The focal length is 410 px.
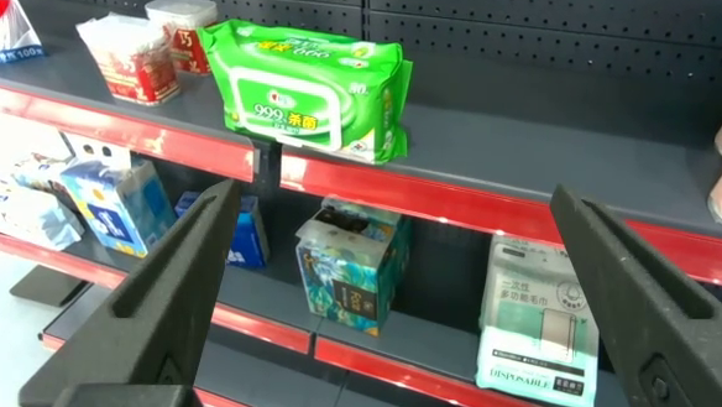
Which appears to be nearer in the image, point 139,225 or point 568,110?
point 568,110

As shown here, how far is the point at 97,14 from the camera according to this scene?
75.8 cm

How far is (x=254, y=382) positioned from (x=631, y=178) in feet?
3.04

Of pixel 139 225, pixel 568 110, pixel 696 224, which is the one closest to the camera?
pixel 696 224

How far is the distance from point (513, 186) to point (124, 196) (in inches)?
26.33

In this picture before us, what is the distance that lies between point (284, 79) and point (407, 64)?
0.363ft

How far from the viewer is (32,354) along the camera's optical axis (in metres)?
1.50

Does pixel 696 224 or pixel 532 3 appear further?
pixel 532 3

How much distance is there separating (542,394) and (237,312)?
525 millimetres

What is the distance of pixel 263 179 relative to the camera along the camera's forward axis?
0.46 meters

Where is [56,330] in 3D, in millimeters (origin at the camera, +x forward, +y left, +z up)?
(1196, 895, -374)

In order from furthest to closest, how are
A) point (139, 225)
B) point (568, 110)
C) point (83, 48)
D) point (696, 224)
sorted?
point (139, 225) → point (83, 48) → point (568, 110) → point (696, 224)

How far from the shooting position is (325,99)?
14.34 inches

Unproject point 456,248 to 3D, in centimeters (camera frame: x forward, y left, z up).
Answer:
(82.4, -19.4, -9.1)

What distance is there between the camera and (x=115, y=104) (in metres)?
0.50

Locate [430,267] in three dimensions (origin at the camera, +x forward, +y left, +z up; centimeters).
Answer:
(79.6, -13.6, -12.7)

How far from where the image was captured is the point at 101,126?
51.4 cm

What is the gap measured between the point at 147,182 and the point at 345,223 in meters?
0.41

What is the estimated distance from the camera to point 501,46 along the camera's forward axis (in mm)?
582

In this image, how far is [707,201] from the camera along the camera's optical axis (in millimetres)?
373

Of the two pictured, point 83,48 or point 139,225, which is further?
point 139,225

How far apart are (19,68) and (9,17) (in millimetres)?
71

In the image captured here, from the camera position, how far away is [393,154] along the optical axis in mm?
420
